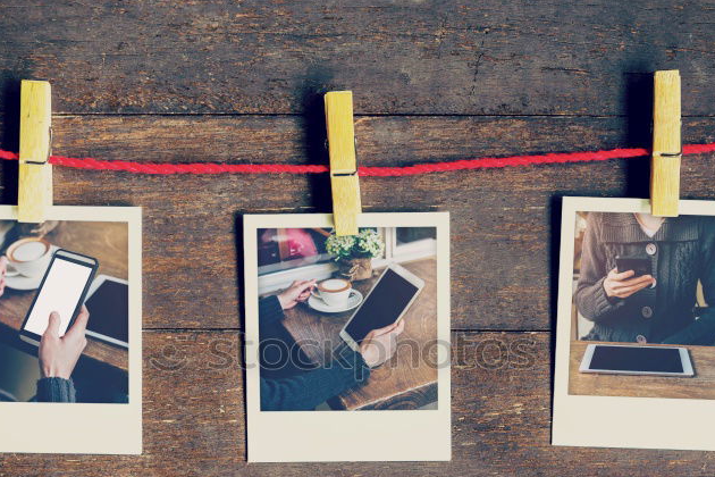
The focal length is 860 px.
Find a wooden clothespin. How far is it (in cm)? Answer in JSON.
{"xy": [343, 162], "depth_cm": 36.0}
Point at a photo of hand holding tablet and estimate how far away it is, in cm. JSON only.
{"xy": [346, 337], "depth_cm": 37.5}
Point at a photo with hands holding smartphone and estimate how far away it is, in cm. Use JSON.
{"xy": [659, 324], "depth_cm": 37.4}
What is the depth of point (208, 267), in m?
0.376
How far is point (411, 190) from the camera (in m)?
0.374
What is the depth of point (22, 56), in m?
0.371
